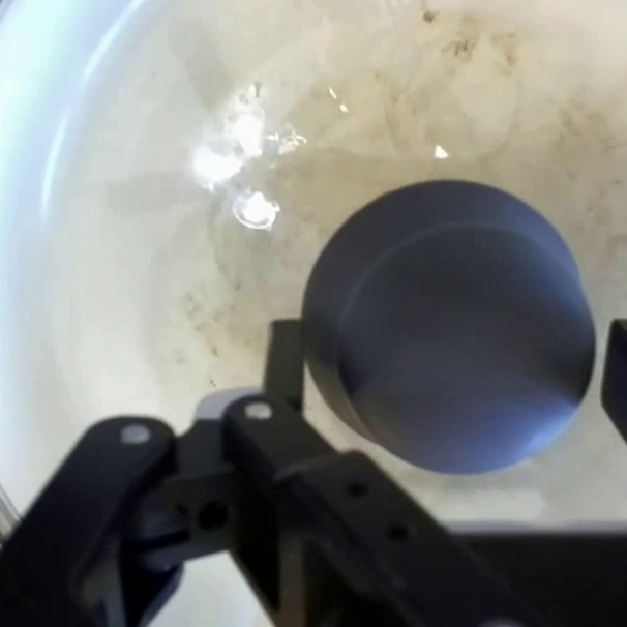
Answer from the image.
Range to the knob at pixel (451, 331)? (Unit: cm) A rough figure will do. 16 centimeters
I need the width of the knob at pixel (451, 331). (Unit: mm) 65 millimeters
